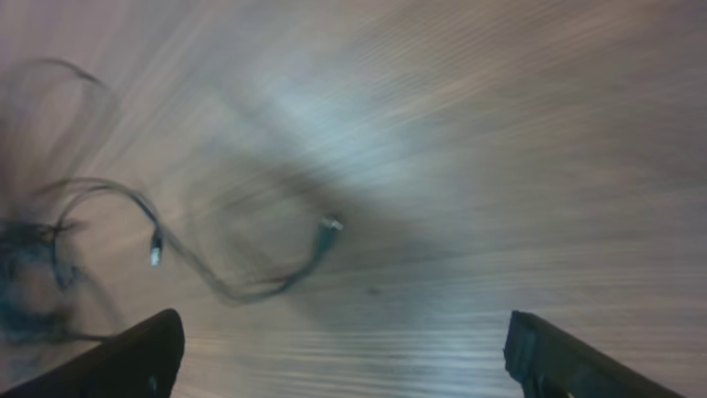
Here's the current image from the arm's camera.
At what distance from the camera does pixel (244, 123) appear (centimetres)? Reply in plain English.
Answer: Measured from the camera, pixel (244, 123) is 28.1 cm away.
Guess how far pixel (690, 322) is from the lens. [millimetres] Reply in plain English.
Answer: From the viewpoint of this photo, pixel (690, 322) is 154 mm away.
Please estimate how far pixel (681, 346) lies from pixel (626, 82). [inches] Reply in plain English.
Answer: The estimated distance from pixel (626, 82) to pixel (681, 346) is 4.7 in.
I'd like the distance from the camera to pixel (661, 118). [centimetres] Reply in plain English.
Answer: In this image, the depth of pixel (661, 118) is roughly 14.3 cm.
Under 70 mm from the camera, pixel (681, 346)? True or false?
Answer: false
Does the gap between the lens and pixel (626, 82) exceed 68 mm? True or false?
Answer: true
